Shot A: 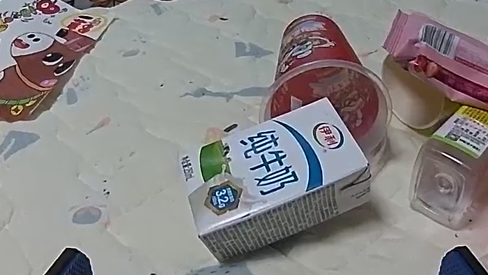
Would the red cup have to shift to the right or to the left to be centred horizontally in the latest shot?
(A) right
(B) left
(B) left
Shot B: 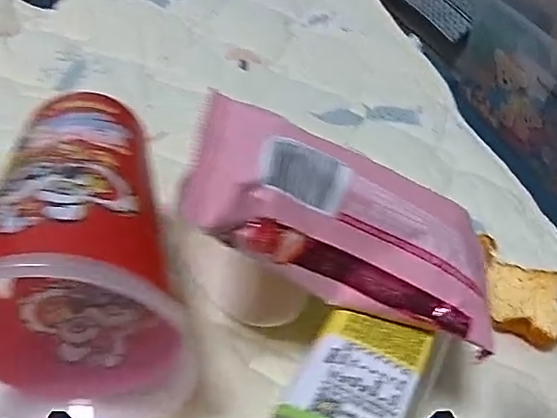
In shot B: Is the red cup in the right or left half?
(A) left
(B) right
(A) left
